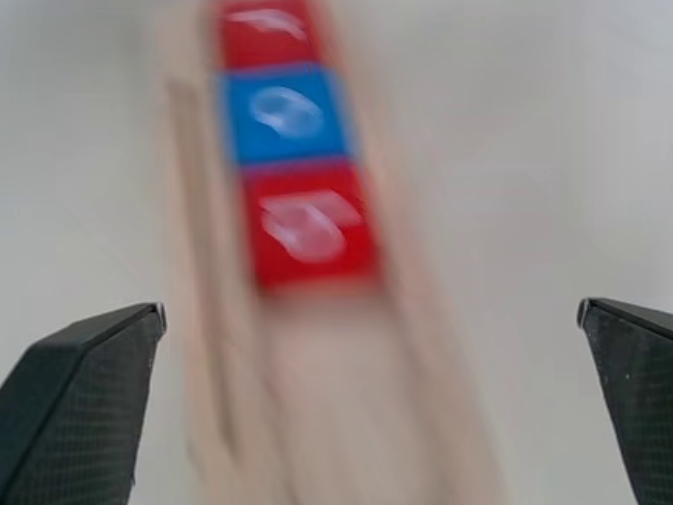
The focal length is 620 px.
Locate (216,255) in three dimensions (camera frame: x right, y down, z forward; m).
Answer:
(-0.029, 0.001, 0.148)

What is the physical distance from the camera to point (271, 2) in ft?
0.60

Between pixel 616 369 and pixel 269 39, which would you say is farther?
pixel 269 39

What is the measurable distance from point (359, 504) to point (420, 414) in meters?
0.02

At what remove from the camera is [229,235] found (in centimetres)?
15.0

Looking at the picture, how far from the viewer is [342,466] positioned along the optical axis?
0.422 feet

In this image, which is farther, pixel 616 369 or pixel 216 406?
pixel 216 406

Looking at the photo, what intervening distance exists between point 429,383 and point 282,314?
3.7 cm

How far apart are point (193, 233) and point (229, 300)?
0.02 meters

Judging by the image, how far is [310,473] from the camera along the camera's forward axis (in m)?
0.13

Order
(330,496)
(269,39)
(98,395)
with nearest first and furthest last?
(98,395) → (330,496) → (269,39)

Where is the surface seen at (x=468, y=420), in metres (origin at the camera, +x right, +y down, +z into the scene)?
(0.029, 0.037, 0.133)

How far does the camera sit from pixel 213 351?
139 mm

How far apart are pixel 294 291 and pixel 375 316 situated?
2.0cm

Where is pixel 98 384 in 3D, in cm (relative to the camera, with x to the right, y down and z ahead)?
(-3.0, 1.6, 7.6)

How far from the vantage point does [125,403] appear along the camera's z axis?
86 mm

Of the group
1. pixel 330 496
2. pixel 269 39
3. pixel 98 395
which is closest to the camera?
pixel 98 395

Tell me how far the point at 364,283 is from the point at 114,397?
0.08m

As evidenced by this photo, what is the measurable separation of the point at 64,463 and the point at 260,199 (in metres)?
0.09

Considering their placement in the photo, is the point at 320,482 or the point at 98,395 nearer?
the point at 98,395

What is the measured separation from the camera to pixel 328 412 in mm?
134

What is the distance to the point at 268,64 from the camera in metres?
0.17

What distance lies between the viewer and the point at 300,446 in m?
0.13
